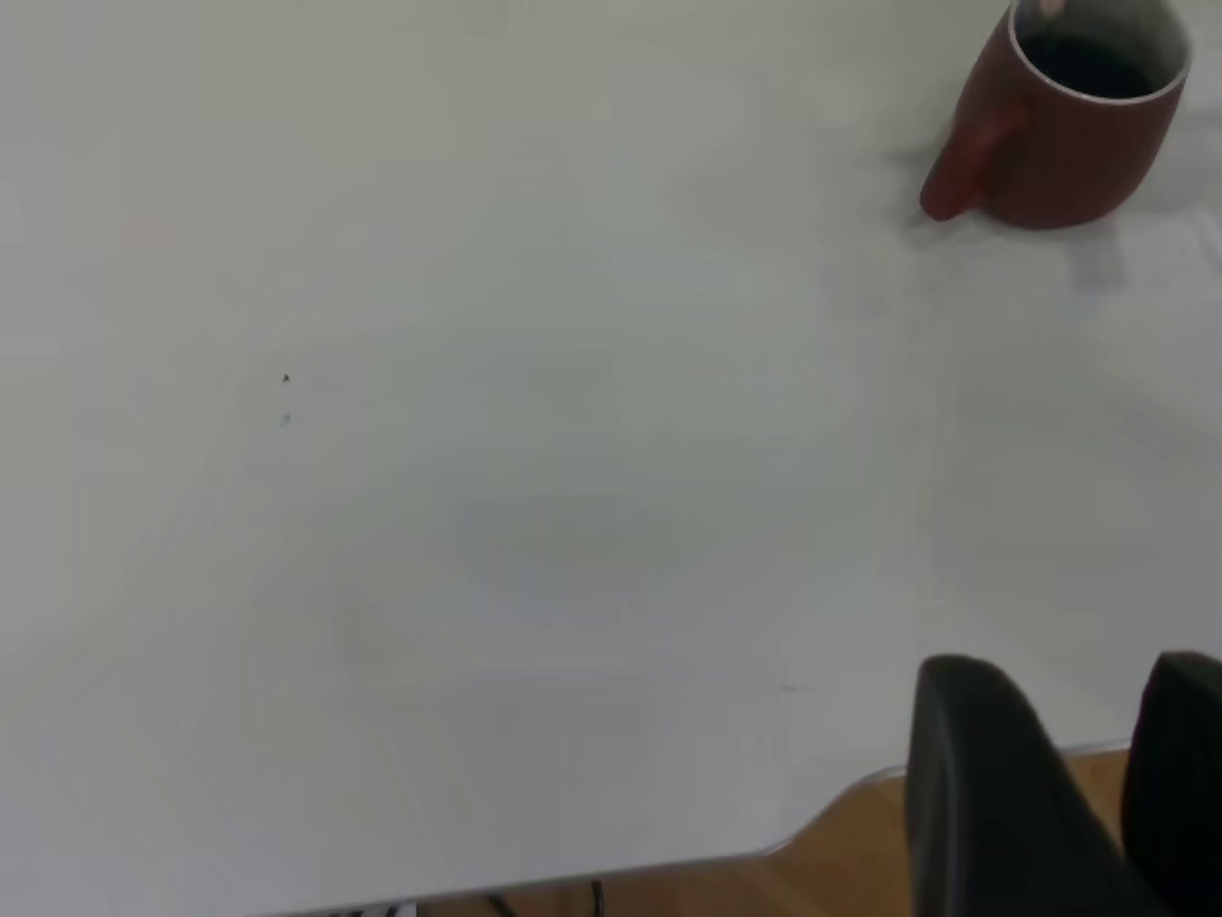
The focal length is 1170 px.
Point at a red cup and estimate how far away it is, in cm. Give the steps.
Location: (1045, 153)
Edge pixels: (968, 77), (1155, 154)
Apparent span = √((1155 - 968)² + (154 - 77)²) = 202 px
Actual span ≈ 8.9 cm
Depth = focal length × actual span / apparent span = 1170 × 8.9 / 202 = 51.5 cm
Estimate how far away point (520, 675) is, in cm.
47.0
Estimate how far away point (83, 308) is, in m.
0.55
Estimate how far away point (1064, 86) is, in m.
0.49
